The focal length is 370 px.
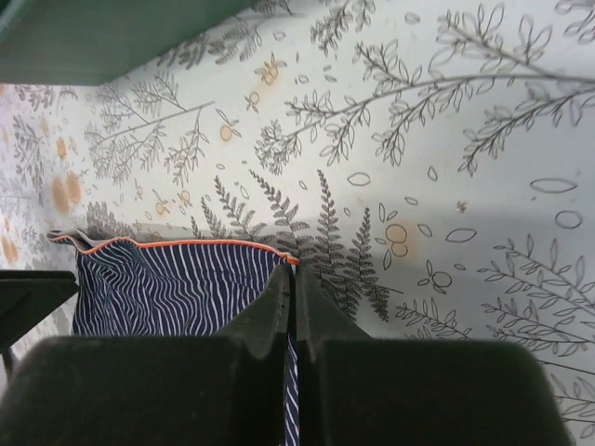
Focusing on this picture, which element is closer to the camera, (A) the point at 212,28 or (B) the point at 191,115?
(A) the point at 212,28

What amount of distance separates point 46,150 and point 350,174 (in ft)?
1.149

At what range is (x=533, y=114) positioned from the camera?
0.110 meters

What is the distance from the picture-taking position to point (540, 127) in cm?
10.9

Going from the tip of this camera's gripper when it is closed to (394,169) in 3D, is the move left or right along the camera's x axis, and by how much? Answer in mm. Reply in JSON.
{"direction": "right", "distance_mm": 39}

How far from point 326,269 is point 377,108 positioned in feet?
0.245

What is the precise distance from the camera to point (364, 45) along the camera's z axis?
0.453 ft

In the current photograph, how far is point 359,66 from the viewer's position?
0.141m

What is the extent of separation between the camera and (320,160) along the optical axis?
0.161m

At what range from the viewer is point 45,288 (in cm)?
31.1

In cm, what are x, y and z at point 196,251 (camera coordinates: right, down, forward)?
(-6.3, 1.5, 22.6)

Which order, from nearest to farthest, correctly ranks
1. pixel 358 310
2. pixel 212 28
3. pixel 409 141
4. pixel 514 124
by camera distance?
pixel 514 124 → pixel 409 141 → pixel 358 310 → pixel 212 28

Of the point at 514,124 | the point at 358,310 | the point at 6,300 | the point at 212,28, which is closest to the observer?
the point at 514,124

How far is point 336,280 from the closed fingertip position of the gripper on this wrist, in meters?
0.028

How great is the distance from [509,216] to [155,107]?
0.681 ft

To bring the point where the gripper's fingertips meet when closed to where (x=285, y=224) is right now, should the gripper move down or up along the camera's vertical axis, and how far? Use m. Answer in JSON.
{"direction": "up", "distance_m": 0.020}

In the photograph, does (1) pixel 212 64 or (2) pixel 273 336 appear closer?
(2) pixel 273 336

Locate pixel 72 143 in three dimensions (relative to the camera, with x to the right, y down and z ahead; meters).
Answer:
(-0.201, -0.074, 0.322)

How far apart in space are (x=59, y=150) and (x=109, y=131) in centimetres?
10.6

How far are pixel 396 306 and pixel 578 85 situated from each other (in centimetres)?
9.6

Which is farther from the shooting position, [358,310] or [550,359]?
[358,310]

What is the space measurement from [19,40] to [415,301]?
19.8cm

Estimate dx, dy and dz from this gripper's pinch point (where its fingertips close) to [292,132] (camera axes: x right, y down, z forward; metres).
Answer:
(-0.001, -0.063, 0.018)

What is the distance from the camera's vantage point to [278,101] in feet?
0.555

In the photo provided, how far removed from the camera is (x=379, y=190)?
0.146 metres

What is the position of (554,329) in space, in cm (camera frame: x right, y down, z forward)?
(8.3, 3.3, 11.7)

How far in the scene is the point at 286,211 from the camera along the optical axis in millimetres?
179
